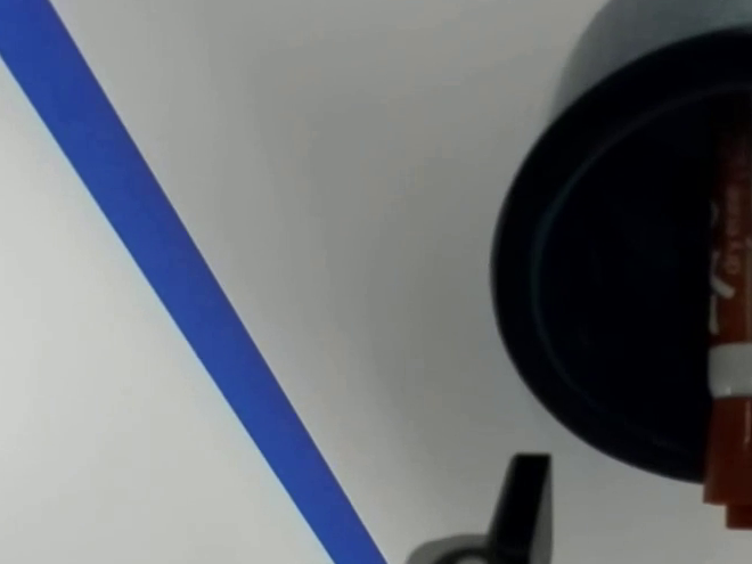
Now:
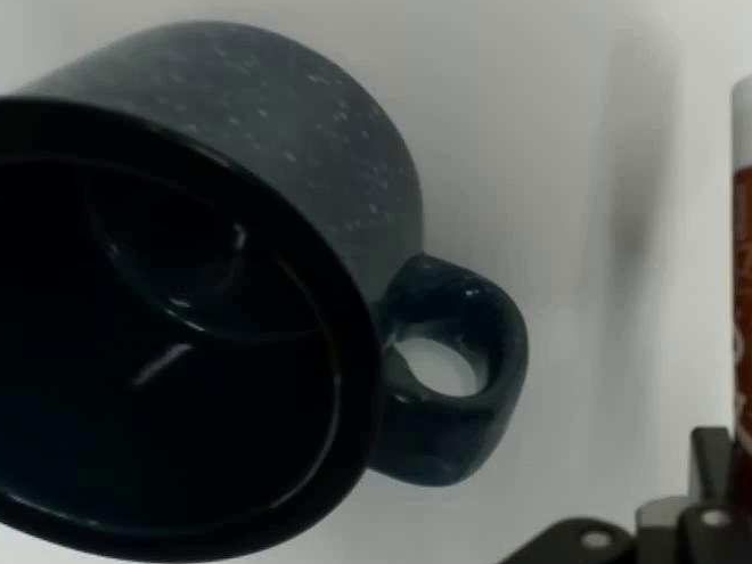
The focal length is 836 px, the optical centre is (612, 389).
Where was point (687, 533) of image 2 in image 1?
on the gripper
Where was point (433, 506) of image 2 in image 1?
out of view
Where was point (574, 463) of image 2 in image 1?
out of view
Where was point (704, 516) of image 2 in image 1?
on the gripper
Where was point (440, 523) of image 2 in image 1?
out of view
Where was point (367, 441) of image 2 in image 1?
out of view
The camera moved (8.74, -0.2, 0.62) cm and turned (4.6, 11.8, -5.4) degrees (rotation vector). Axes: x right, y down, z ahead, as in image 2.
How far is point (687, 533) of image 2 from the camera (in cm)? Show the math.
In image 1: it moves with the camera, so can't triangulate
Estimated depth ≈ 12.3 cm
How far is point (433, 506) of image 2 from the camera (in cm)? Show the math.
In image 1: out of view, so can't triangulate
Estimated depth ≈ 29.7 cm
